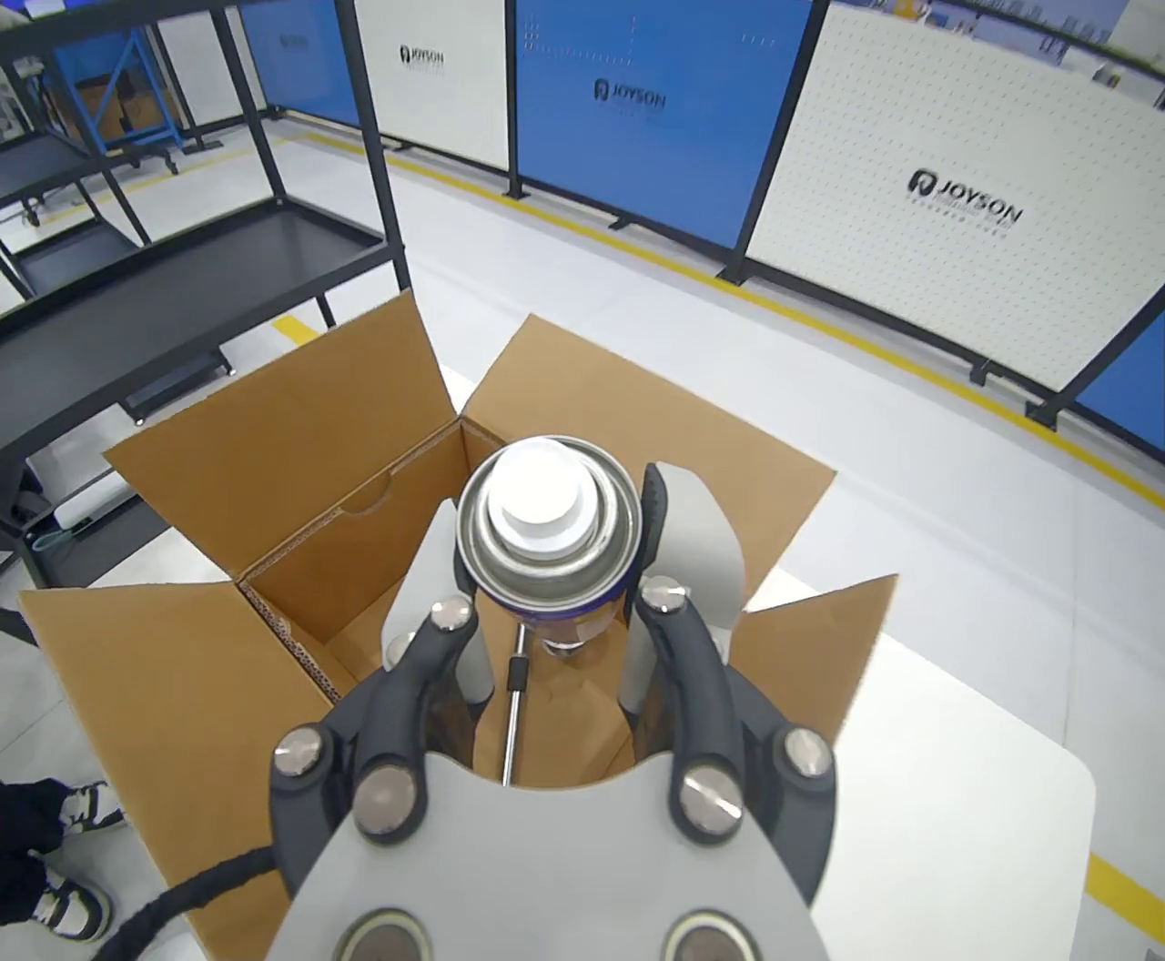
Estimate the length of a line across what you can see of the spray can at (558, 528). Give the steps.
True span ≈ 4.1 cm
Edges: (494, 600), (618, 463)
Span in the image = √((618 - 494)² + (600 - 463)²) = 185 px
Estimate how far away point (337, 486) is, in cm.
35.5
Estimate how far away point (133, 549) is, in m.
0.784
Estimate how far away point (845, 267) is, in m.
1.867
